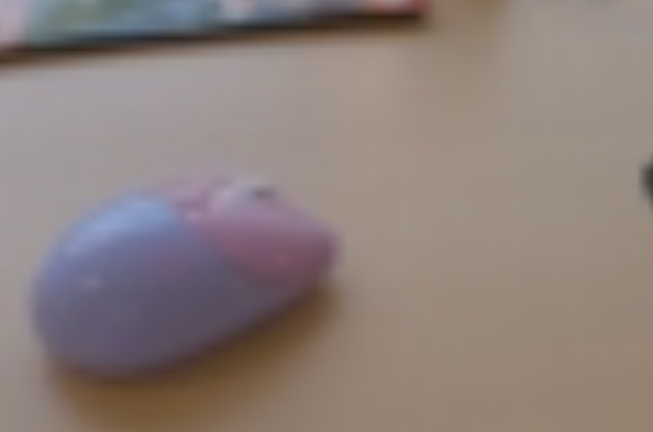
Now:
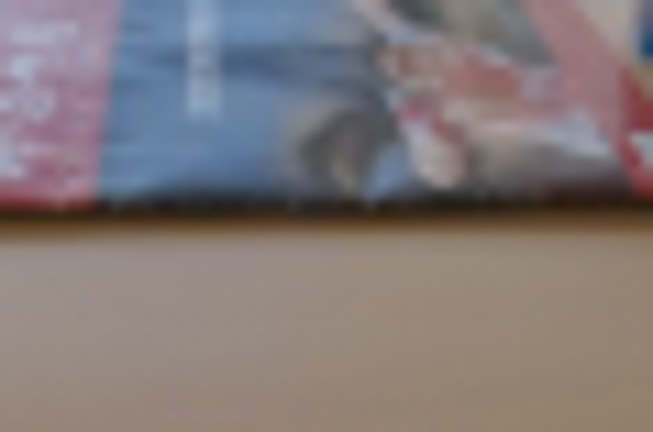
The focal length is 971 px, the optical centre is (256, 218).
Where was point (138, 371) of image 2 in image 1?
[44, 118]
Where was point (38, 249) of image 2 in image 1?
out of view
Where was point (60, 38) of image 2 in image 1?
out of view
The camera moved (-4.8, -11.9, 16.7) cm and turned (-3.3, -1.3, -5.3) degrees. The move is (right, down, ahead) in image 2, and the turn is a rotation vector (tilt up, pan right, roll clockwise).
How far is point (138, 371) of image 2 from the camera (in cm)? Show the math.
In image 1: (44, 118)
Lens distortion: small
With the camera's turn undone = (44, 118) rotated by (3.3, 1.3, 5.3) degrees = (78, 43)
Disparity in y = 43 - 371 = -328 px
Pixels from centre = 43 - 218 = -175 px
Depth = (focal length * move down - pixels from centre * move ahead) / disparity = (971 * (-11.9) - (-175) * 16.7) / (-328) = (-11554.9 - (-2922.5)) / (-328) = -8632.4 / (-328) = 26.3 cm
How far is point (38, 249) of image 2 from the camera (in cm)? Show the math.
In image 1: out of view, so can't triangulate
Depth ~ 29.6 cm
